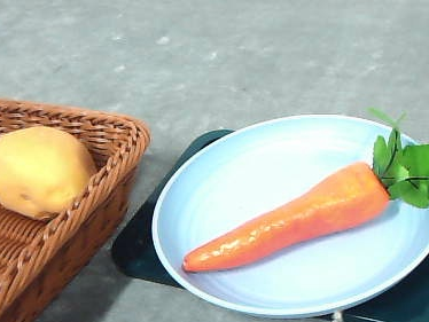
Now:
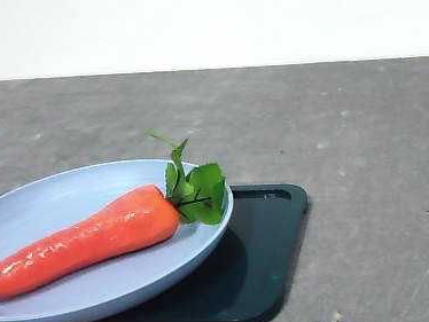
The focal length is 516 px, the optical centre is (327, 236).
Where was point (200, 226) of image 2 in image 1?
[402, 205]
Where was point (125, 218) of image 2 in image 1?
[340, 201]
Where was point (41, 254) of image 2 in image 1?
[263, 232]
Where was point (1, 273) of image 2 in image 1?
[228, 247]
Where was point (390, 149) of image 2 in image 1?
out of view
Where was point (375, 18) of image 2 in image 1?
out of view
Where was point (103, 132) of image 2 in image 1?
[279, 58]
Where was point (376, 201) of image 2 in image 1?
out of view
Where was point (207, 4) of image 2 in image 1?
out of view
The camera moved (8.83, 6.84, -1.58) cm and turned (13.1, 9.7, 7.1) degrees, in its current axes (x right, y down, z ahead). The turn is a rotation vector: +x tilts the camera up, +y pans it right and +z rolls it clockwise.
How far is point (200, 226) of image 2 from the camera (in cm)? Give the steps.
Same point in image 1: (402, 205)
Lens distortion: small
Corrected for the turn = (402, 205) rotated by (-13.1, -9.7, -7.1) degrees = (317, 320)
Parallax in x = 317 - 200 = 117 px
Pixels from centre = 317 - 327 = -10 px
Depth = (focal length · move right - pixels from centre · move ahead) / parallax = (516 · 8.83 - (-10) · (-1.58)) / 117 = (4556.28 - 15.8) / 117 = 4540.48 / 117 = 38.8 cm
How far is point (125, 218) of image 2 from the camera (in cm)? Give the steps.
Same point in image 1: (340, 201)
Lens distortion: small
Corrected for the turn = (340, 201) rotated by (-13.1, -9.7, -7.1) degrees = (255, 324)
Parallax in x = 255 - 125 = 130 px
Pixels from centre = 255 - 327 = -72 px
Depth = (focal length · move right - pixels from centre · move ahead) / parallax = (516 · 8.83 - (-72) · (-1.58)) / 130 = (4556.28 - 113.76) / 130 = 4442.52 / 130 = 34.2 cm
